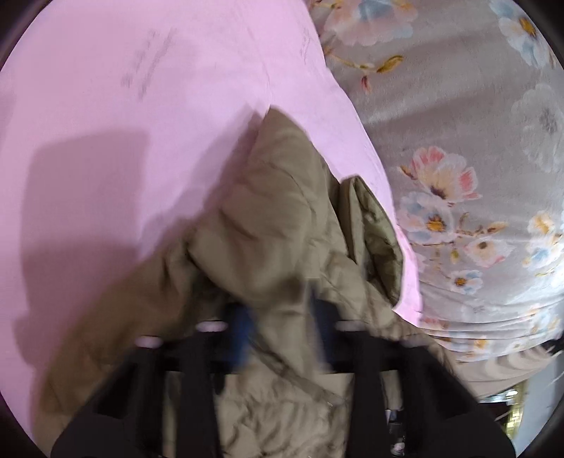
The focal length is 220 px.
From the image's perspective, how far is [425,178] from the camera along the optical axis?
0.466 meters

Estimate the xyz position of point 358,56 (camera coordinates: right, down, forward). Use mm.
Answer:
(165, -370, 334)

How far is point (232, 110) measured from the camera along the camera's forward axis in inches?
7.56

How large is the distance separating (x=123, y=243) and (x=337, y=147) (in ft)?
1.156

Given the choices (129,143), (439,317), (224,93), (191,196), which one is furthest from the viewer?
(439,317)

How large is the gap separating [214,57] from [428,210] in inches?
24.81

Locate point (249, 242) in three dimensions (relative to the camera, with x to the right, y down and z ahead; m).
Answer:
(-0.020, 0.009, 0.133)

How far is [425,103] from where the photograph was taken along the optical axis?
32.7 centimetres

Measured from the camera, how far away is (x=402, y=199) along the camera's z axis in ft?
1.864

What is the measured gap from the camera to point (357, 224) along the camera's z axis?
277 millimetres

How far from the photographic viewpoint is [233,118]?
0.194 metres

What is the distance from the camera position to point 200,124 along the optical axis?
0.542 feet

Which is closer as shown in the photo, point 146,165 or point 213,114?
point 146,165

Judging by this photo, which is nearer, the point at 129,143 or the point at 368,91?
the point at 129,143

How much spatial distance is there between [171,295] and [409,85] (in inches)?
20.42

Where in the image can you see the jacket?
(268, 226)

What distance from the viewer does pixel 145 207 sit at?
129 mm

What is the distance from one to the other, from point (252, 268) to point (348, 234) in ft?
0.579
